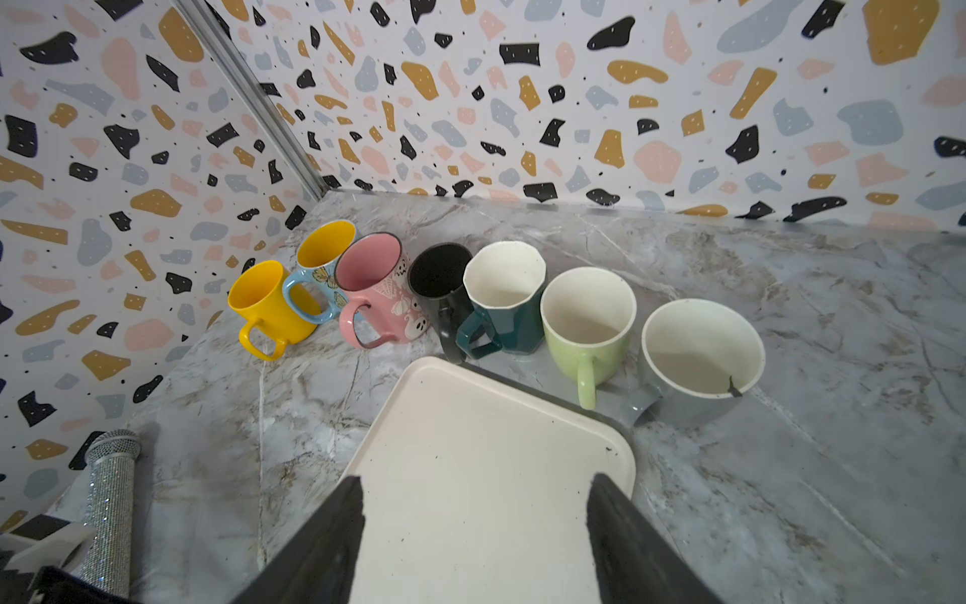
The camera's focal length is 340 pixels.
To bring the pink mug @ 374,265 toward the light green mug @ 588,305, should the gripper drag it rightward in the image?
yes
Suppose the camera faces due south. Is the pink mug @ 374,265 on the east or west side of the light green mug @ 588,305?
east
